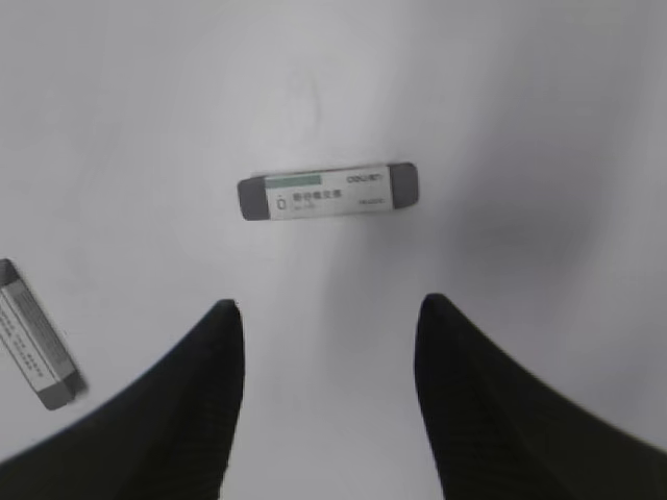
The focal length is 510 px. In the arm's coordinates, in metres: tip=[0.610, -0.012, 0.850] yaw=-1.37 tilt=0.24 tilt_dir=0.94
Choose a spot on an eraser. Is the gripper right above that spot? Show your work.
Eraser: at (373, 188)
Going straight down, the gripper lands at: (358, 254)
Offset right in the image ≈ 0.005 m
Offset up in the image ≈ 0.025 m
Image right, in the arm's axes = (cos(yaw), sin(yaw)) = (cos(-1.37), sin(-1.37)) = (0.199, -0.980)
Image up, in the arm's axes = (-sin(yaw), cos(yaw)) = (0.980, 0.199)
Move = offset right × image right + offset up × image up = 0.005 × (0.199, -0.980) + 0.025 × (0.980, 0.199) = (0.025, 0.000) m
Target = tip + move = (0.610, -0.012) + (0.025, 0.000) = (0.635, -0.012) m
Distance to move = √(0.025² + 0.000²) = 0.025 m
Lined up (within 0.02 m)? 0.025 ≥ 0.02, so no
